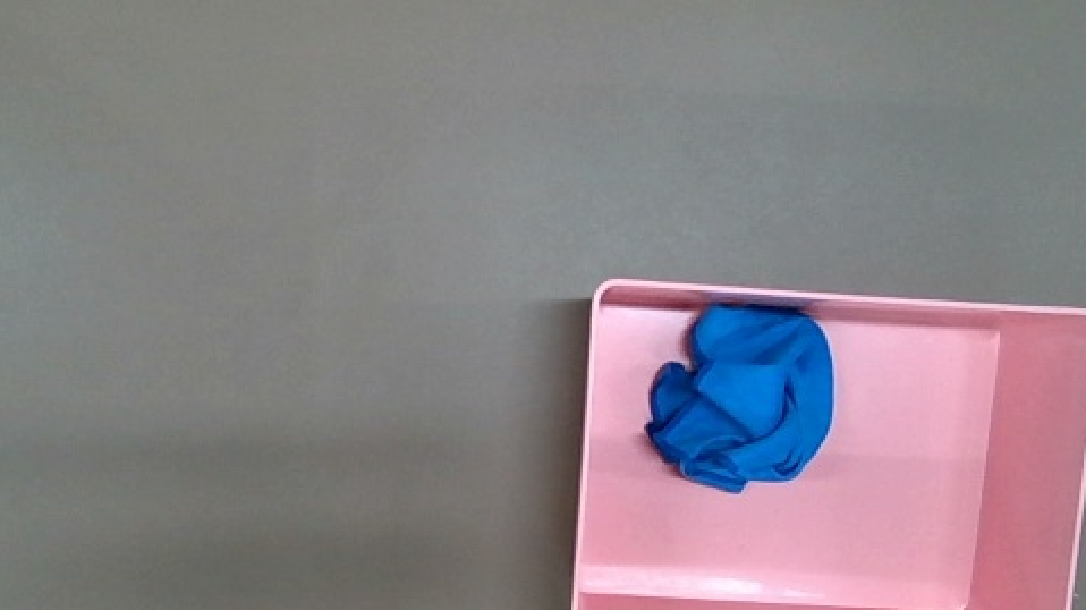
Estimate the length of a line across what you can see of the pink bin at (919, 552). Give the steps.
Physical span ≈ 33.0 cm
Edges: (584, 466), (1081, 499)
Apparent span = √((1081 − 584)² + (499 − 466)²) = 498 px
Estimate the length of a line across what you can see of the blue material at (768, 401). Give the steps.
Physical span ≈ 12.7 cm
Edges: (653, 389), (831, 408)
Apparent span = √((831 − 653)² + (408 − 389)²) = 179 px
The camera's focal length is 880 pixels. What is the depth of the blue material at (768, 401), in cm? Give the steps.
Distance from the camera = focal length × physical span ÷ apparent span = 880 × 12.7 ÷ 179 = 62.4 cm
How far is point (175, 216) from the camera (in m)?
0.637
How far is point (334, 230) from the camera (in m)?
0.637
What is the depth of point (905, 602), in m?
0.667
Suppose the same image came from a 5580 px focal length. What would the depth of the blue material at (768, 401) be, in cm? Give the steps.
Distance from the camera = focal length × physical span ÷ apparent span = 5580 × 12.7 ÷ 179 = 395.9 cm
